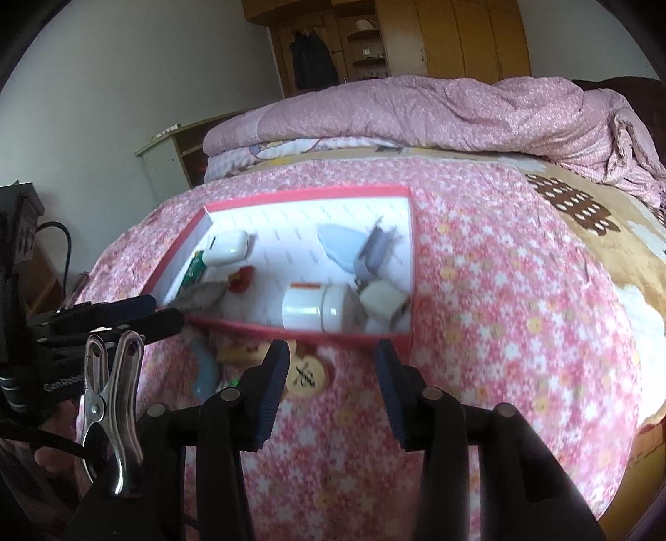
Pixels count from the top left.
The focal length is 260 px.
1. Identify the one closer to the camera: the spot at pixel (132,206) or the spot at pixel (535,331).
The spot at pixel (535,331)
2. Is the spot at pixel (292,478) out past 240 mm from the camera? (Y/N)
N
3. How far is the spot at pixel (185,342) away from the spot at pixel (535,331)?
306 mm
